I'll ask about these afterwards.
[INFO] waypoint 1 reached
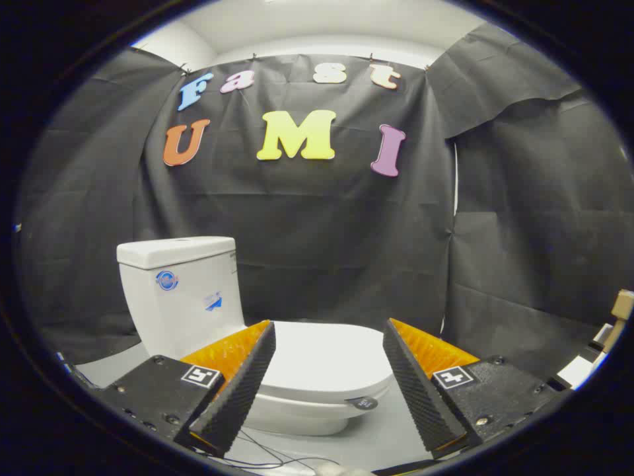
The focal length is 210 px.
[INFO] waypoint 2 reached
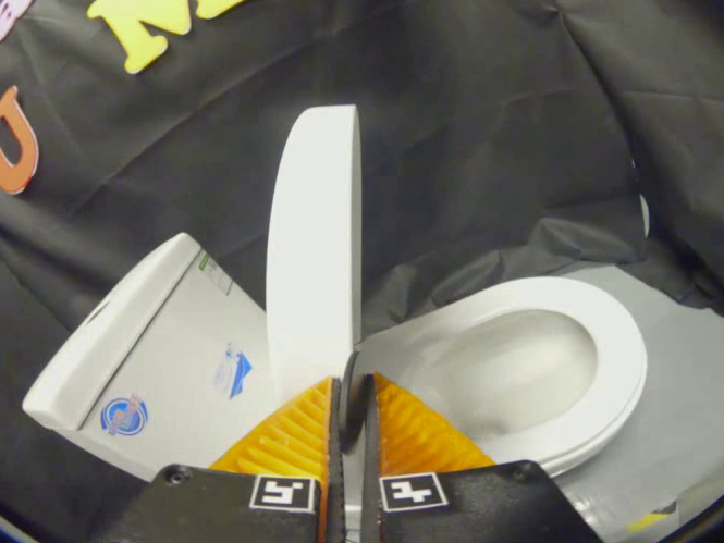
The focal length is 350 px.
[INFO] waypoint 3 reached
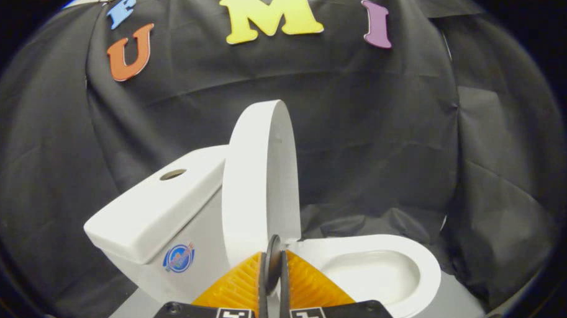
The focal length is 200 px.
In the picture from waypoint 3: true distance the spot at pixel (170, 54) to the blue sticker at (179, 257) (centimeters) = 98
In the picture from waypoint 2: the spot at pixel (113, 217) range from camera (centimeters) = 83
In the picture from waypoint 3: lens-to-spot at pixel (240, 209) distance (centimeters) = 14
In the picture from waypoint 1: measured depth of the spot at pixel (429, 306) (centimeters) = 101
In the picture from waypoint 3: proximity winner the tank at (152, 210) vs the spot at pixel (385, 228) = tank at (152, 210)
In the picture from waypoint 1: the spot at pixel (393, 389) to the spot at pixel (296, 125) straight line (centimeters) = 129
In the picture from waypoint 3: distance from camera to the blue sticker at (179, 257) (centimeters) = 18
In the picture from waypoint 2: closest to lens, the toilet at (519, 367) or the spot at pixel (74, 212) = toilet at (519, 367)
